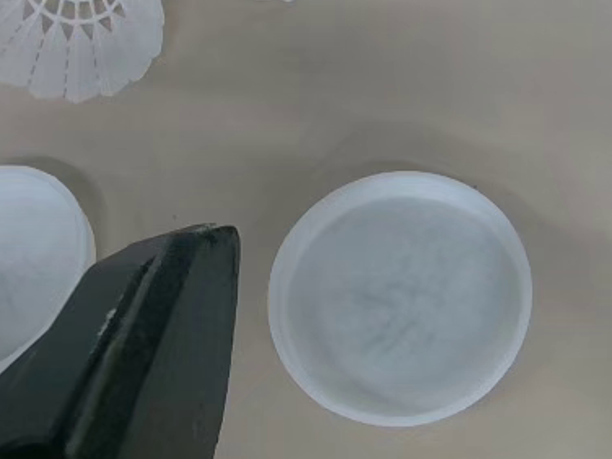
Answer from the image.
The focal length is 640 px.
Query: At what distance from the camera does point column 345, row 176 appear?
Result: 19.0cm
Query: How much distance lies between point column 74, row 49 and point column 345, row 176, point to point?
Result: 11.1cm
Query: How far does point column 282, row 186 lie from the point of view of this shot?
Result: 19.4cm
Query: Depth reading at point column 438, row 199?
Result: 17.2cm
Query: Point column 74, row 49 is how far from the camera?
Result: 22.9cm
